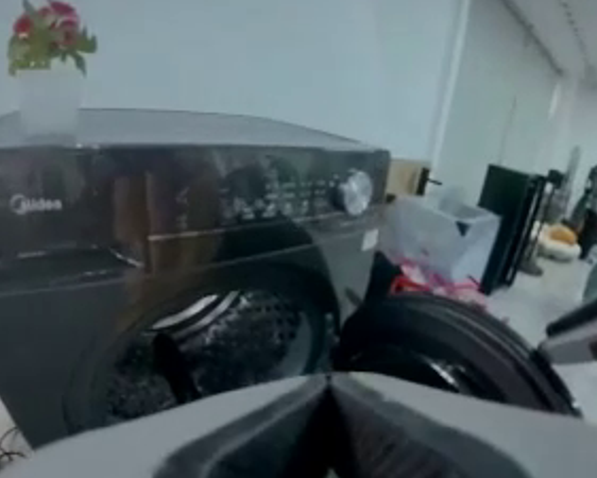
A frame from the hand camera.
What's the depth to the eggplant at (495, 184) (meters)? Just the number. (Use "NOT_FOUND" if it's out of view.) NOT_FOUND
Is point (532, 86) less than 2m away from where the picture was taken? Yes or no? no
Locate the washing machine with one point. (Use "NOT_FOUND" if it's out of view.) (137, 211)
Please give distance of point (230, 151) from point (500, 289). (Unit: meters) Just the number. 3.11
